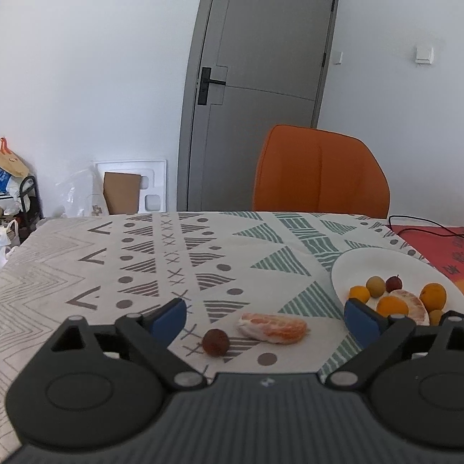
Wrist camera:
Could a parallel gripper set to 0.5 inches close around the round lychee? (Y/N)
N
Depth-wise, the counter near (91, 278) or the round lychee: which comes first?
the round lychee
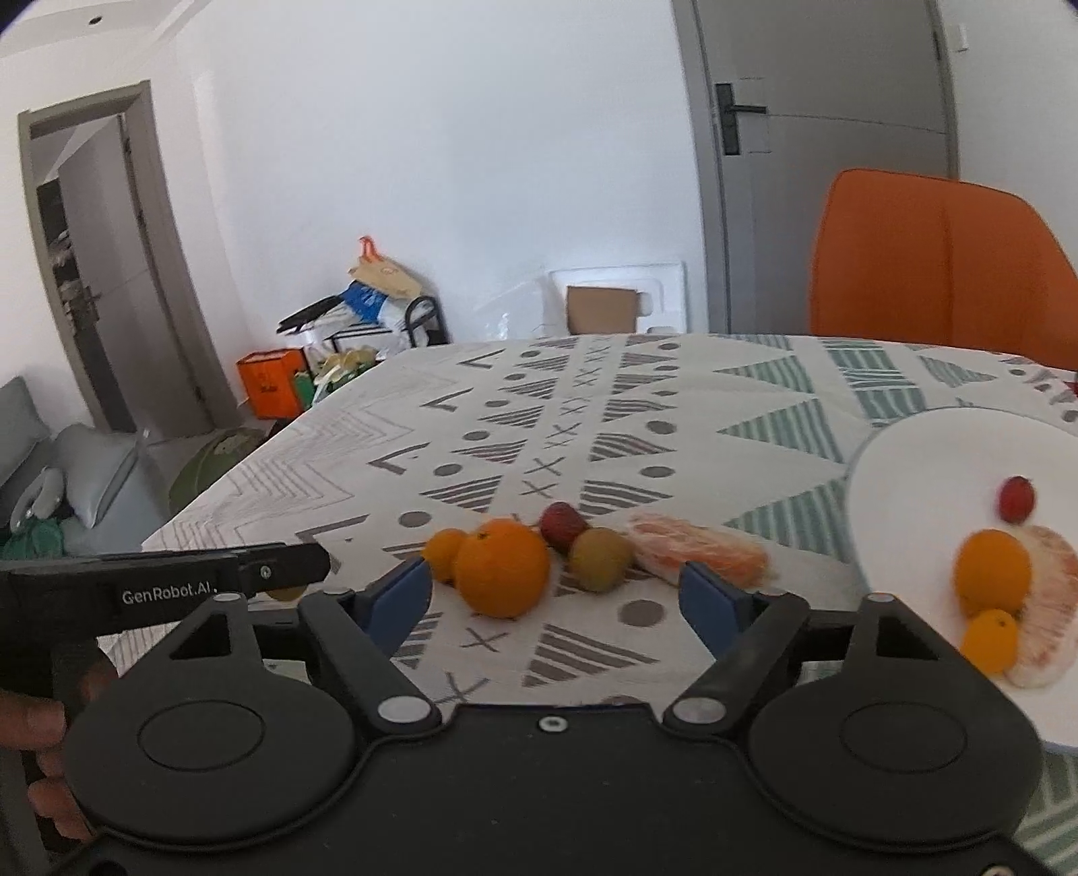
Could a parallel gripper set to 0.7 inches close around the large orange? (Y/N)
N
Depth-wise, the brownish fruit or the orange chair: which comes first?
the brownish fruit
